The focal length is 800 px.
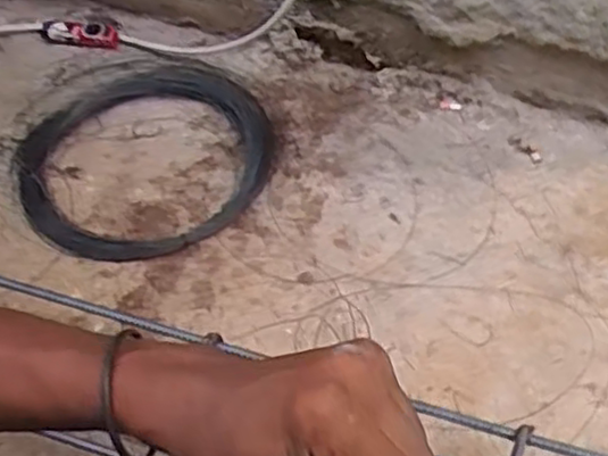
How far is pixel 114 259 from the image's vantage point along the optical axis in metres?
0.959

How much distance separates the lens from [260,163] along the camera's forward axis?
1055 millimetres

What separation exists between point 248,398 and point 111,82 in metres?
0.948

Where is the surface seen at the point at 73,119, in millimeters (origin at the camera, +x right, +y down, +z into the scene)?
(-326, -153, 1156)

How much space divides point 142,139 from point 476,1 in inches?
19.11

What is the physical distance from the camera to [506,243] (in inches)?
37.15

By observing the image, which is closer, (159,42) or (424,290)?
(424,290)

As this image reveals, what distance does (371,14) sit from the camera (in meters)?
1.063

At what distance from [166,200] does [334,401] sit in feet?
2.572

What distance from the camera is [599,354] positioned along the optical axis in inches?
32.99

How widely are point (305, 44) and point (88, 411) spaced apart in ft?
2.888

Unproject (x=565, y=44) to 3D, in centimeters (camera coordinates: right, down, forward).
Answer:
(31.8, -22.3, 95.6)

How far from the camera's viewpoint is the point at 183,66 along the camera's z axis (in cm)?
119.5

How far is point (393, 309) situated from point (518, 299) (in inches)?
5.54

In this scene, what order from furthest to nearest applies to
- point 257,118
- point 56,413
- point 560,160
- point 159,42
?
point 159,42 → point 257,118 → point 560,160 → point 56,413

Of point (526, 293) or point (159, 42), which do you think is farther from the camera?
point (159, 42)

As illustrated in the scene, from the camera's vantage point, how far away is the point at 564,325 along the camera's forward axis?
857 millimetres

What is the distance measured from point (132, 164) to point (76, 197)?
0.289 feet

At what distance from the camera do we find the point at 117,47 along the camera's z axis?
4.074 feet

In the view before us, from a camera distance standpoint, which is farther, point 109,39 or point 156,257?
point 109,39

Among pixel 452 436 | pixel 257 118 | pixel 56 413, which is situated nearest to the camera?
pixel 56 413

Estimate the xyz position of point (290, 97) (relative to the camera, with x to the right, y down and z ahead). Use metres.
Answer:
(-0.019, -0.186, 1.142)

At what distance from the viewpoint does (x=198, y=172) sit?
106.0 centimetres
